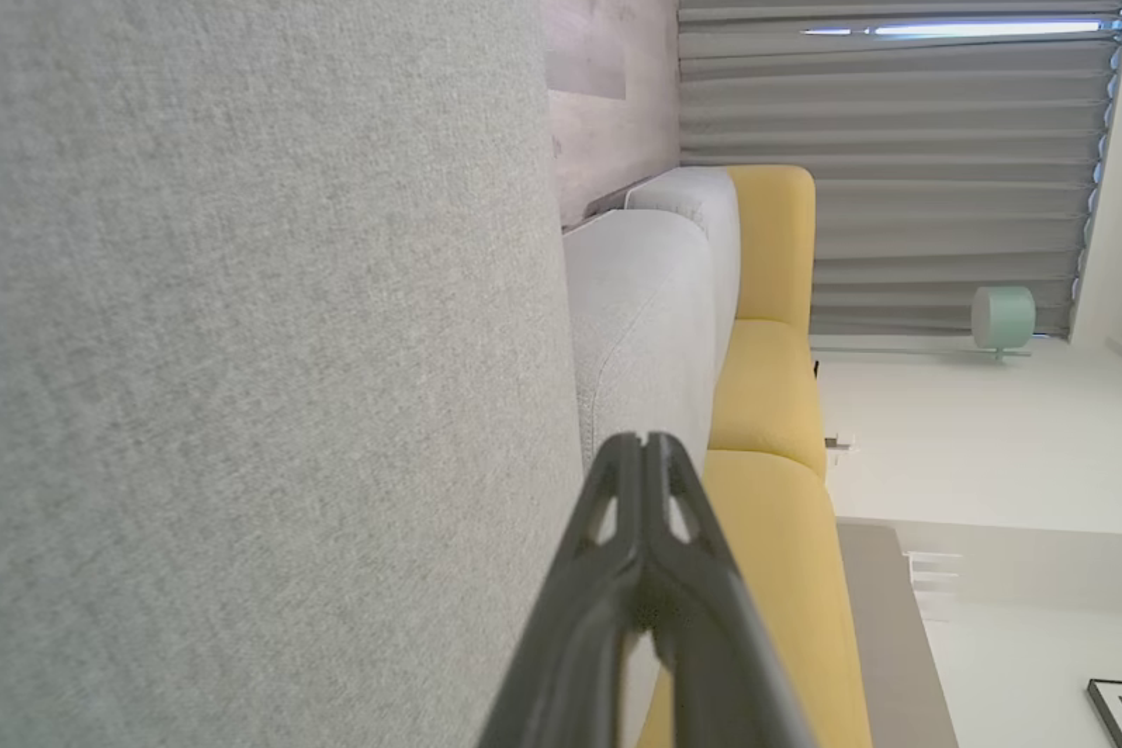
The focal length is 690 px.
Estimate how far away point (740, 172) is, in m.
2.727
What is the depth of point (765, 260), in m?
2.730
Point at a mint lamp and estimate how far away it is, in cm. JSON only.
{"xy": [1003, 317], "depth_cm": 302.2}
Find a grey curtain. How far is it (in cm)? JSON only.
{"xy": [890, 145], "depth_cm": 332.4}
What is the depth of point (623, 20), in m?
2.133
